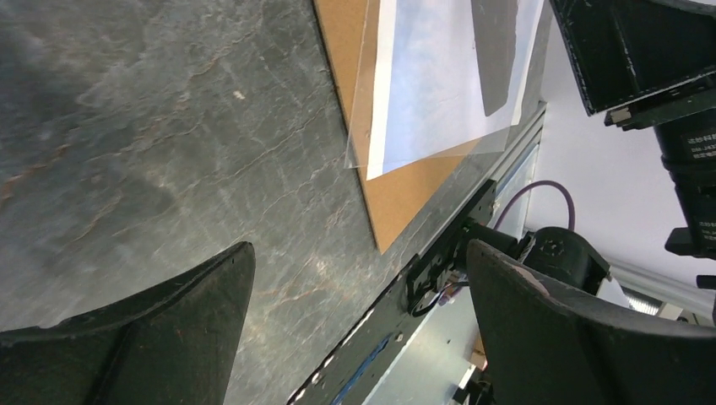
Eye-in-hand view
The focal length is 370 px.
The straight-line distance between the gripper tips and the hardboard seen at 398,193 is 6.0 in.
